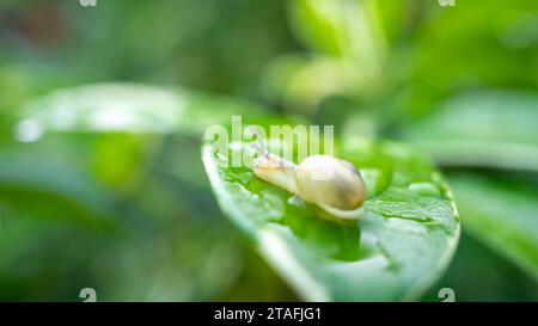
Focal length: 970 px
Please report the distance between the lens and the green leaf located at (348, 248). [cm]
15.4 cm.
Are the camera and the water droplet located at (425, 189) separated by more than 10 cm? Reply YES or NO.
YES.
Is the camera closer to the point at (407, 259) than to the point at (282, 176)? Reply YES or NO.
YES.
From where this photo was taken, how far away is the point at (226, 186), in cm?
The point at (226, 186) sits about 15.8 cm away.
What distance is the point at (271, 182) from the camera at, in cm?
It's 17.1 cm away.
